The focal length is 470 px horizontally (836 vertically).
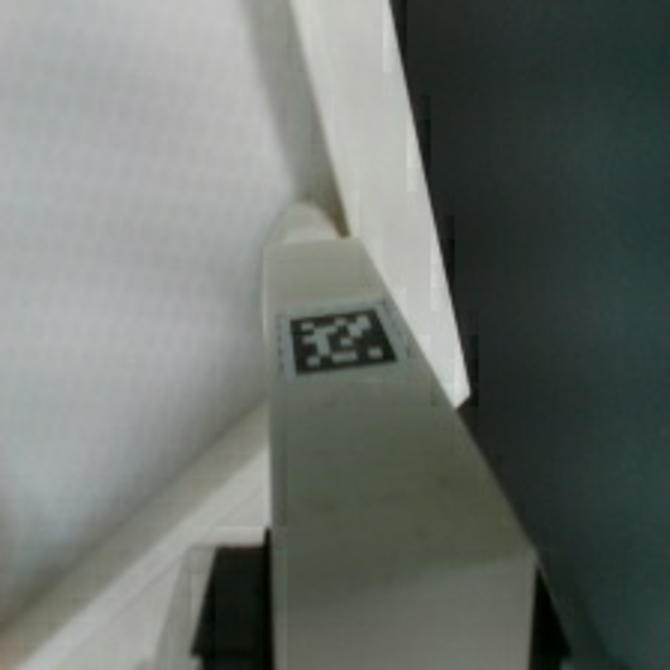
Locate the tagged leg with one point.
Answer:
(360, 450)

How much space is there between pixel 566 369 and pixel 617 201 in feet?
0.149

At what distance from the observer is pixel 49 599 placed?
0.188m

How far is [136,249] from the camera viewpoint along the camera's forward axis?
0.174 meters

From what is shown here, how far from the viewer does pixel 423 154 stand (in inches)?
7.31

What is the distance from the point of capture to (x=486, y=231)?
19.6cm

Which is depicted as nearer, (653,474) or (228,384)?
(228,384)

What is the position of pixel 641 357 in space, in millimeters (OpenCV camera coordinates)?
(139, 7, 219)

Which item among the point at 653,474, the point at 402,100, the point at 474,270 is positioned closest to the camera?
the point at 402,100

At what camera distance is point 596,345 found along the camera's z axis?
21.4cm

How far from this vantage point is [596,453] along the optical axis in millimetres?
225

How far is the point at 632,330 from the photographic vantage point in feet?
0.708

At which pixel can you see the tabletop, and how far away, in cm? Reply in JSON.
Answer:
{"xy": [121, 240], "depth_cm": 17.2}

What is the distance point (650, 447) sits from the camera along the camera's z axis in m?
0.230

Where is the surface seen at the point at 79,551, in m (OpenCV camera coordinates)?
(-0.105, 0.051, 0.192)

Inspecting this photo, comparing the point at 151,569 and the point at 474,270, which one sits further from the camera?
the point at 474,270

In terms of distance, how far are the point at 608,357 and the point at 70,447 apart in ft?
0.755

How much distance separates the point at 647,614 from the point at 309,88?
0.232 meters
